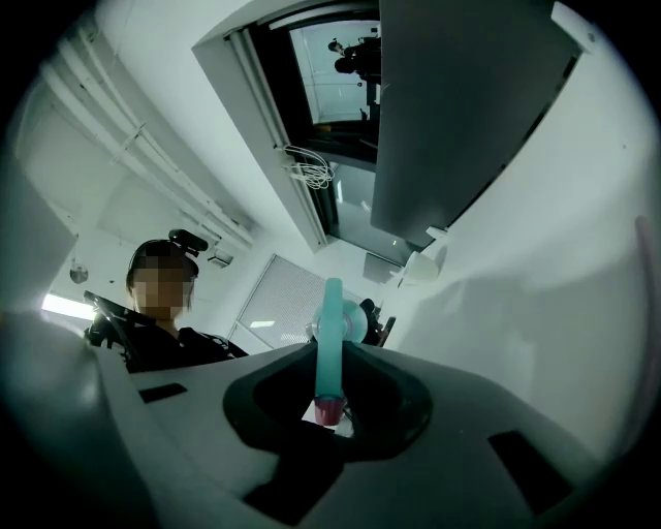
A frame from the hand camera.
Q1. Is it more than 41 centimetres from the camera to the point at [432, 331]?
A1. no

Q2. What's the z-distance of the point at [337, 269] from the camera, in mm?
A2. about 2032 millimetres

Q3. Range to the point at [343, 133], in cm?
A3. about 79 centimetres

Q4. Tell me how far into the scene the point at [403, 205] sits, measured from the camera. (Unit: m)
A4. about 0.40 metres

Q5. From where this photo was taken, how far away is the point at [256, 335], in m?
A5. about 1.92 metres

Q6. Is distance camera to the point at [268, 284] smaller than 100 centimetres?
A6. no

